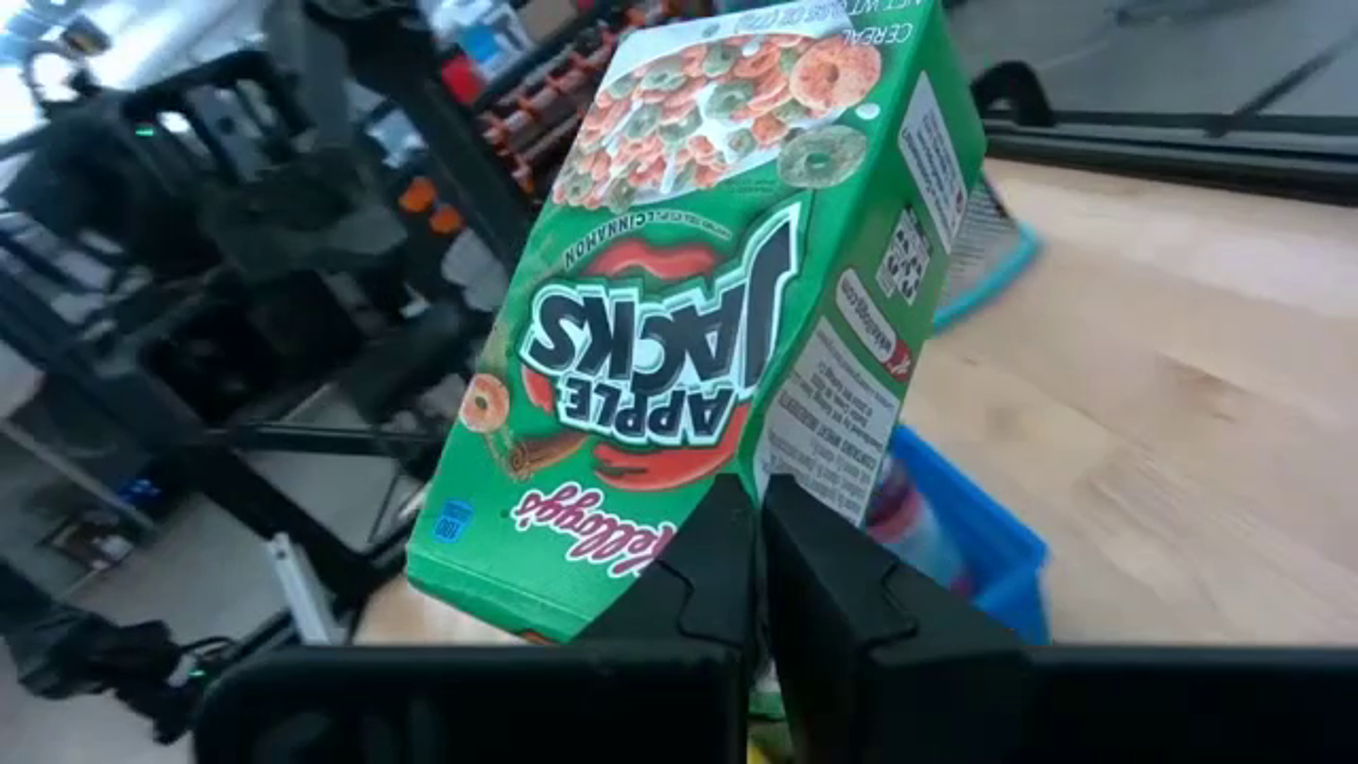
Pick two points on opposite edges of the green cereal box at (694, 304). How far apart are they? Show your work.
True size ≈ 8.0 cm
Edges: (529, 242), (906, 384)
Size in the image = √((906 − 529)² + (384 − 242)²) = 403 px
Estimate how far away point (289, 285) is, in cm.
26.1
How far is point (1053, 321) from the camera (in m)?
0.390
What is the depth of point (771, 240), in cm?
11.5
